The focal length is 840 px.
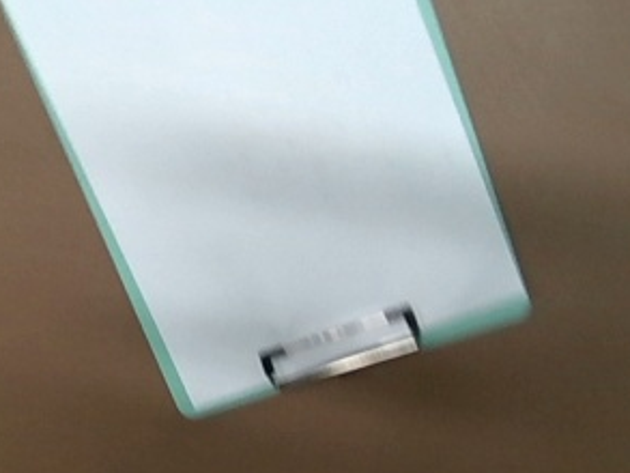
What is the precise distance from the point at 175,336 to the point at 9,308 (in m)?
0.111

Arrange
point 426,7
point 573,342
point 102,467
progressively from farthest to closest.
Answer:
1. point 102,467
2. point 573,342
3. point 426,7

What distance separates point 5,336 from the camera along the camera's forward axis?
52.1 centimetres

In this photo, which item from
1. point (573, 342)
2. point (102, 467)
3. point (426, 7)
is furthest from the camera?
point (102, 467)

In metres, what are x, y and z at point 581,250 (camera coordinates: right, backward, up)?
(0.145, -0.488, -0.009)

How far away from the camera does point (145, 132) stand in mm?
486

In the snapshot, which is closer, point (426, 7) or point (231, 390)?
point (426, 7)

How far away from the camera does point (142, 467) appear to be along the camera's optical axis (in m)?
0.534

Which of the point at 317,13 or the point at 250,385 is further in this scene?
the point at 250,385

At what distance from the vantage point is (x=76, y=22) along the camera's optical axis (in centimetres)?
47.5

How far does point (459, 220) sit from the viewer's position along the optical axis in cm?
48.5

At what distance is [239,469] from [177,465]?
0.042 m

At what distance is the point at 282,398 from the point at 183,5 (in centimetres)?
24.1

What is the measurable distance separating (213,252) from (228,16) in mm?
135

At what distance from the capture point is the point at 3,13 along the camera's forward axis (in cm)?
47.7

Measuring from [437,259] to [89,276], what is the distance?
0.689ft

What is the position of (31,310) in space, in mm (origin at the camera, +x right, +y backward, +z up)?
(-182, -516, -47)

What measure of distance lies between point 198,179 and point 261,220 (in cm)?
4.4

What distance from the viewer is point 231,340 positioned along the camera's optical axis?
20.01 inches

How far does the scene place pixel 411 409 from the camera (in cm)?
51.4

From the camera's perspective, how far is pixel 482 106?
0.475 m

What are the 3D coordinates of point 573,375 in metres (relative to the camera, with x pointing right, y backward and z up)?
(0.147, -0.503, -0.081)
